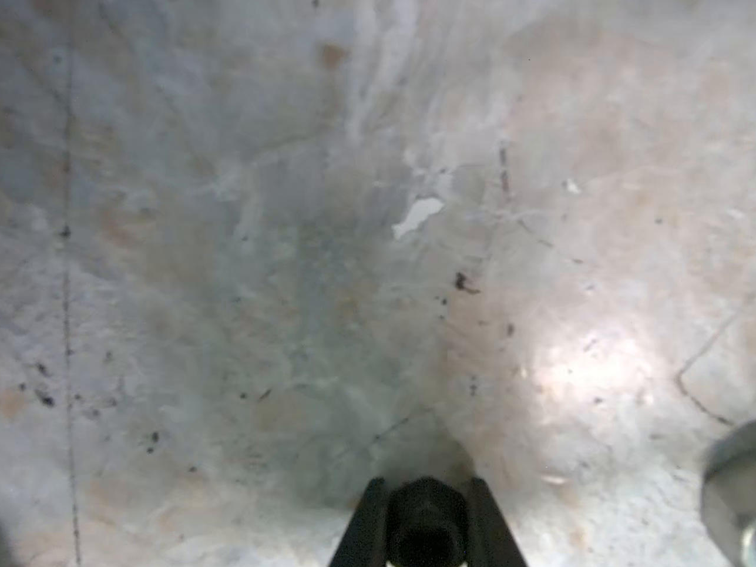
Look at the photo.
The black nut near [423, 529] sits 0.008 meters from the gripper's fingertips.
